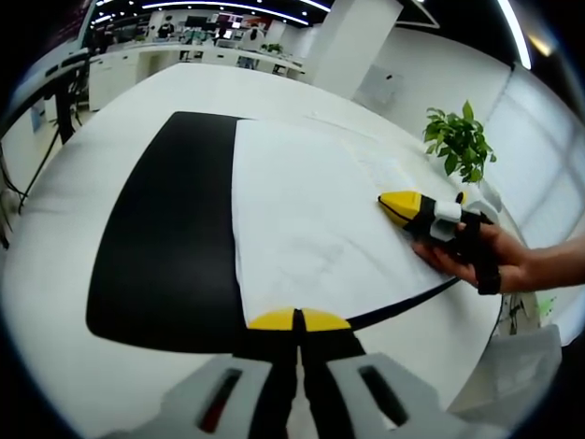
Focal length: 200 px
Which of point (164, 148) and point (177, 314) is at the greater distance from the camera?
=> Point (164, 148).
depth of point (314, 204)
=> 0.199 metres.
which is nearer, point (323, 300) or point (325, 180)
=> Point (323, 300).
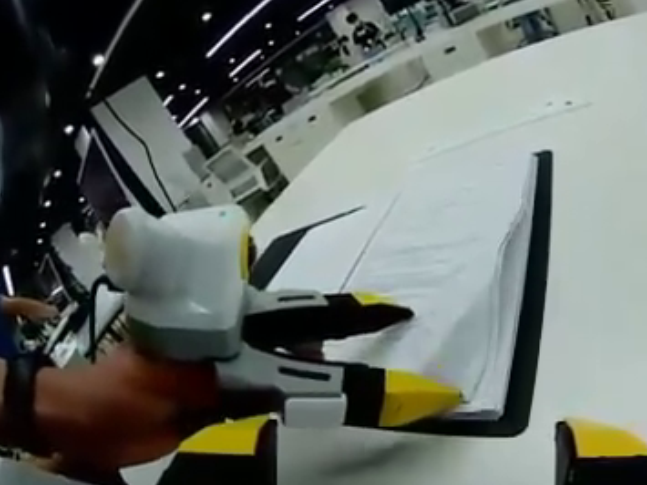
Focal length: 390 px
Which of point (420, 380) and point (627, 73) is at the greater distance from the camera?
=> Point (627, 73).
depth of point (627, 150)
=> 0.278 metres.
which is nearer, point (363, 30) or point (441, 318)
=> Point (441, 318).
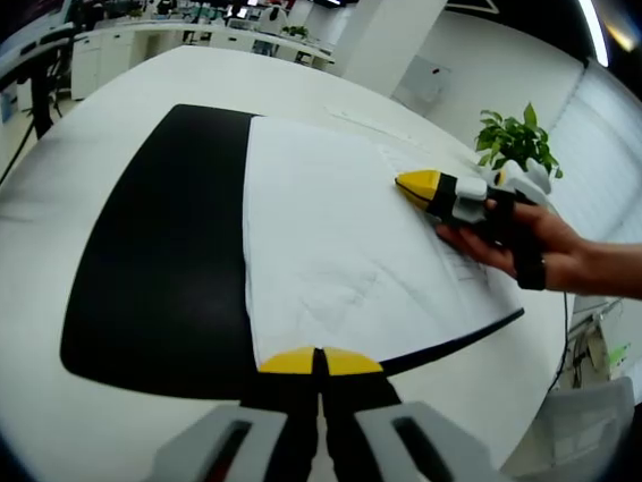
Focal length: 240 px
Which of point (158, 217) and point (286, 373) is at the greater distance from the camera?
=> Point (158, 217).
depth of point (500, 362)
=> 0.173 metres.
which is nearer, point (404, 314) or point (166, 221)
=> Point (166, 221).
